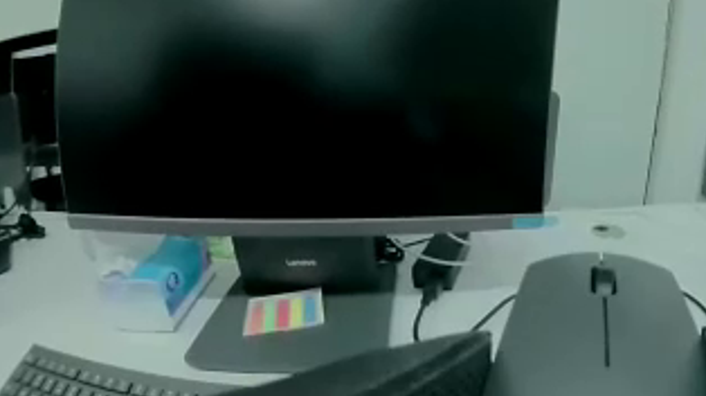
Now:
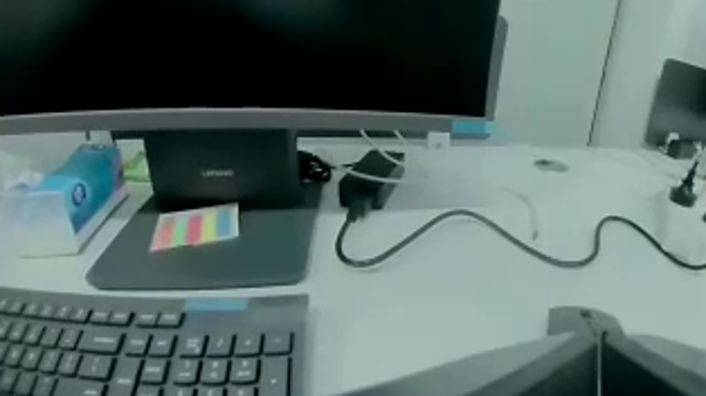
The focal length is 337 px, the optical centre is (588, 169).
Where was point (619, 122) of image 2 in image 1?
[674, 178]
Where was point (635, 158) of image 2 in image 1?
[691, 216]
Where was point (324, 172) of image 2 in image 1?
[398, 252]
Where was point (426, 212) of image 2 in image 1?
[492, 293]
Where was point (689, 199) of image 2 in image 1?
out of view
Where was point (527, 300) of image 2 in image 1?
hidden
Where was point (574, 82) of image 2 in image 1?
[627, 138]
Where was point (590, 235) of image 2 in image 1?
hidden
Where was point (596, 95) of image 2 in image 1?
[650, 149]
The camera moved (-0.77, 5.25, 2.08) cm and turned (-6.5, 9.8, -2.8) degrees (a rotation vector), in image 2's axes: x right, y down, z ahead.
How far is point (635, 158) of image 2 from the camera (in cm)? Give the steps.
Same point in image 1: (691, 216)
Lens distortion: small
Without the rotation = (691, 216) rotated by (6.5, -9.8, 2.8) degrees = (628, 180)
Disparity in y = 180 - 158 = 22 px
Pixels from centre = 180 - 169 = 11 px
Depth = (focal length * move down - pixels from centre * move ahead) / disparity = (337 * 5.25 - 11 * 2.08) / 22 = (1769.25 - 22.88) / 22 = 1746.37 / 22 = 79.4 cm
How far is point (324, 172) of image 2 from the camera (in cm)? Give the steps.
Same point in image 1: (398, 252)
Lens distortion: too large to triangulate
Depth by eye ~ 37.7 cm
